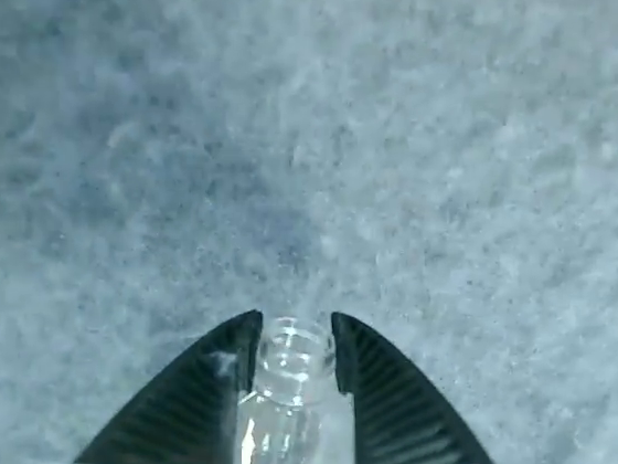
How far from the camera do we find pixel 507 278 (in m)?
0.143

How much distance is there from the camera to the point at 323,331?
0.141m

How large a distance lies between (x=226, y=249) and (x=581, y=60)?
10.6 centimetres

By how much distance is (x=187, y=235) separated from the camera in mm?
137

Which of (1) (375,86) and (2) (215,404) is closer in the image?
(2) (215,404)

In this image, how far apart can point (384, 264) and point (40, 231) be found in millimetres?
94

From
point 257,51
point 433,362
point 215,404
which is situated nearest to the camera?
point 215,404

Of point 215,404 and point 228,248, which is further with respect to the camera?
point 228,248

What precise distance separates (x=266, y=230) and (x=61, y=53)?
67mm

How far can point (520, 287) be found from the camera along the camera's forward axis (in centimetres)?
14.4

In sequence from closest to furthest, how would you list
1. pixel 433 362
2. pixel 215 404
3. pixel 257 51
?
pixel 215 404 → pixel 257 51 → pixel 433 362

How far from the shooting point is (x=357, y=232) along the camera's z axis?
0.453 feet

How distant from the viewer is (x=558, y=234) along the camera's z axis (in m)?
0.140

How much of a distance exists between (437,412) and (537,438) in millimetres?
90

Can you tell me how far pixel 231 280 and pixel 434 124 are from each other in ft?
0.229

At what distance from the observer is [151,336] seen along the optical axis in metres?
0.144

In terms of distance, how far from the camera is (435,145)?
132 mm

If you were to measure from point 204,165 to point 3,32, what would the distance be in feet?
0.185

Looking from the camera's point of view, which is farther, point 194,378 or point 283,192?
point 283,192

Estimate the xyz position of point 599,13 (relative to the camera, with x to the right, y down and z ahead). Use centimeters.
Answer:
(7.4, -5.6, 12.5)

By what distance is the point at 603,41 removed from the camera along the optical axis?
12.6 centimetres

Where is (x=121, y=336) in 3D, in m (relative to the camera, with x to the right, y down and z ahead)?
(-0.053, 0.030, 0.144)

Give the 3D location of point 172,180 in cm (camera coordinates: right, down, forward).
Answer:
(-3.6, -1.4, 13.3)
